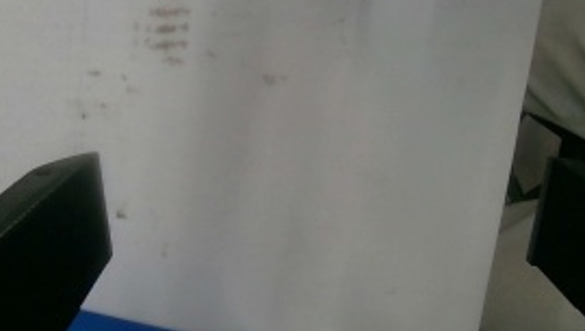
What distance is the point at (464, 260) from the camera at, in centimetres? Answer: It's roughly 31.5 centimetres from the lens.
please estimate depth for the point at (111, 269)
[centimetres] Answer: Looks like 33.9 centimetres.
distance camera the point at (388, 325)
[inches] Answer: The depth is 12.7 inches.
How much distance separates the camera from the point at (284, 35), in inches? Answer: About 12.2 inches.
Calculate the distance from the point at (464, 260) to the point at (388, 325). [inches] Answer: roughly 2.6 inches
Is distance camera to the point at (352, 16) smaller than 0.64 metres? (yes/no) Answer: yes
